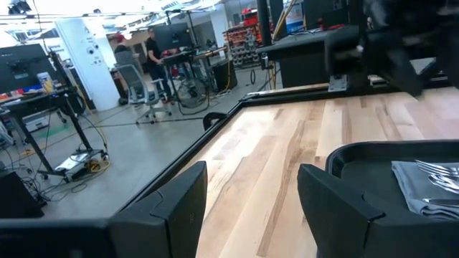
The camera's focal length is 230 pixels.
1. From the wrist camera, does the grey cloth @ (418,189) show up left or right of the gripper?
right
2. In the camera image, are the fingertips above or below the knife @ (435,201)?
above
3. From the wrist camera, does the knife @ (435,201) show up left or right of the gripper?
right
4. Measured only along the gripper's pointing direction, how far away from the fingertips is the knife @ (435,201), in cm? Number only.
13.3
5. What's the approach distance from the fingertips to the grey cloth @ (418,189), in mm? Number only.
152
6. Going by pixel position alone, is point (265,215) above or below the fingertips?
below
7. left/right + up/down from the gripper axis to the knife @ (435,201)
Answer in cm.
23.2 to the right; 11.6 down
